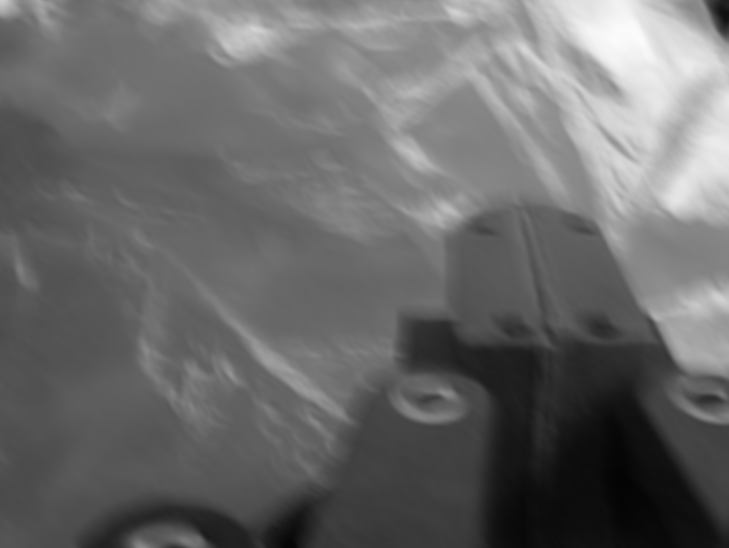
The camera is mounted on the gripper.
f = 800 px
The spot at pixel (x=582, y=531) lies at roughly 81 mm from the camera.
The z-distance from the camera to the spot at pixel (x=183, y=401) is 121 mm.
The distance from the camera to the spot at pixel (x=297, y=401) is 114 mm.
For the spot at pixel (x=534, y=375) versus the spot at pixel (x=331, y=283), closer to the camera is the spot at pixel (x=534, y=375).
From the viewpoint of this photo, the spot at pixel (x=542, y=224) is 101 mm away.
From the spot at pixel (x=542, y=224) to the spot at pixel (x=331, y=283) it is 34 mm.
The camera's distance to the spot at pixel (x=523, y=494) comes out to 80 mm.
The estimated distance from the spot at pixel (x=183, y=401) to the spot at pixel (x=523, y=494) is 59 mm.
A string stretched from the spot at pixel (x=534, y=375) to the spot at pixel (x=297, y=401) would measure 46 mm.
